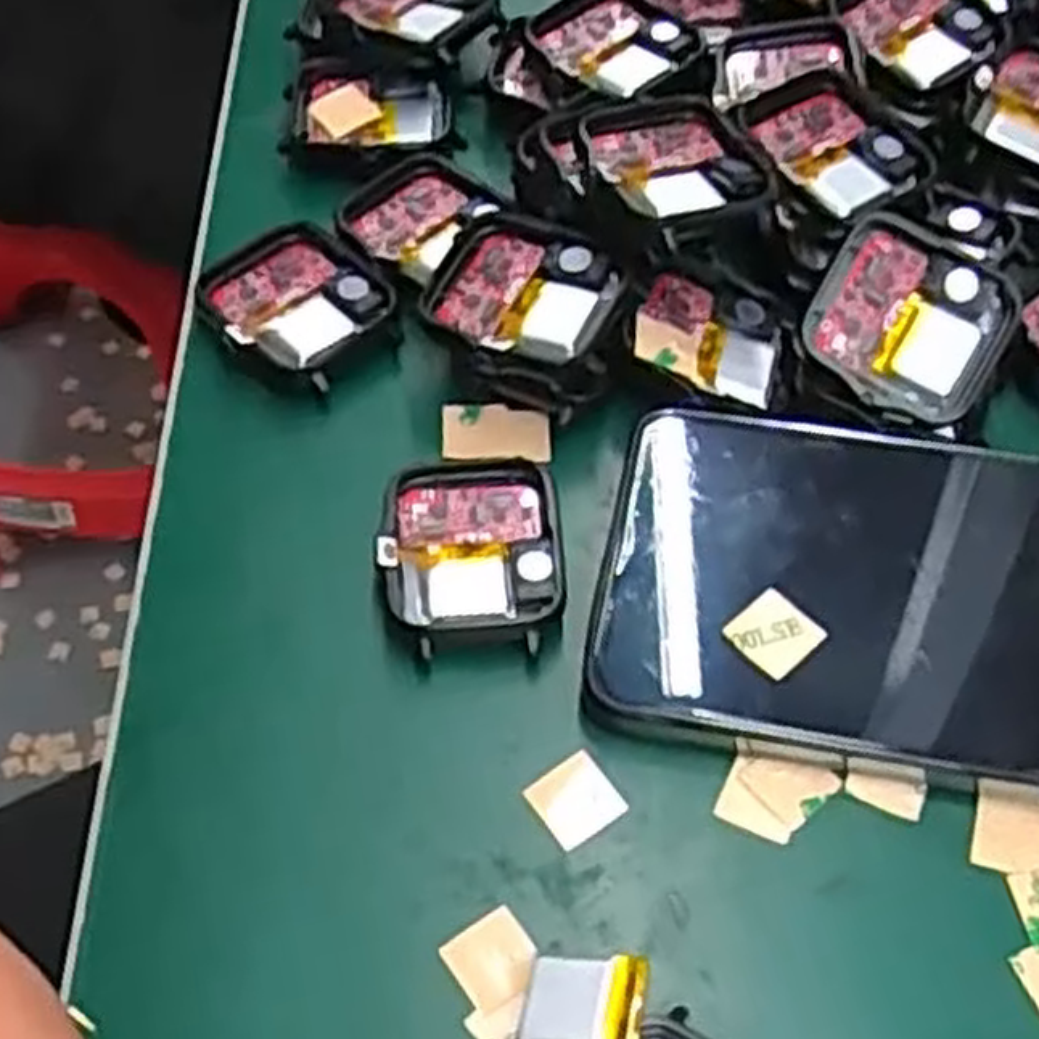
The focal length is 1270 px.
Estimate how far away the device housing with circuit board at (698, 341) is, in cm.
29.5
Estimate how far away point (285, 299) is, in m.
0.302
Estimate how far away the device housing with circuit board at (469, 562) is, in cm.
27.1
